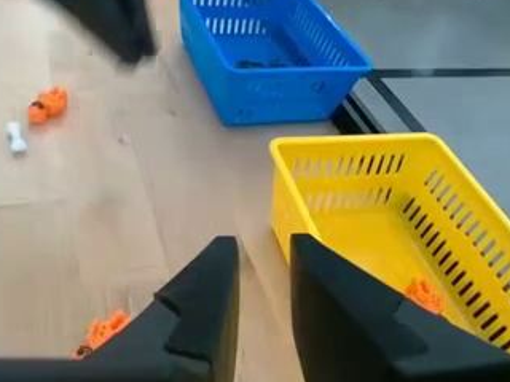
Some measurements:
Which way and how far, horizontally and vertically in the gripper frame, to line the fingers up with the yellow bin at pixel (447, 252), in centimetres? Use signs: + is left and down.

[-12.5, 9.5]

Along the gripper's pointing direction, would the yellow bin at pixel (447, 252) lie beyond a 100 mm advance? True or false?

true

